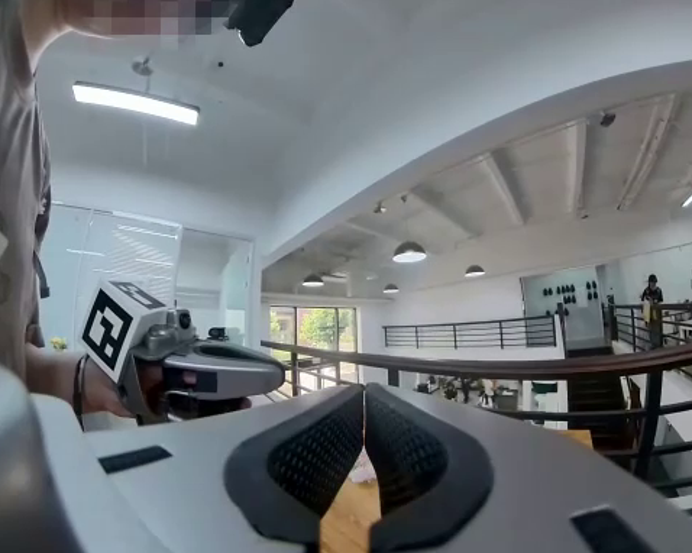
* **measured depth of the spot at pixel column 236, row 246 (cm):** 272.7
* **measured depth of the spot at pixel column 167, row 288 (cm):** 200.9
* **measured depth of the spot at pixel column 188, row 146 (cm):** 229.9
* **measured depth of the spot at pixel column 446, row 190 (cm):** 367.0
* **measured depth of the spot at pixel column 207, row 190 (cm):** 243.9
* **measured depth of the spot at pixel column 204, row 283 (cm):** 282.1
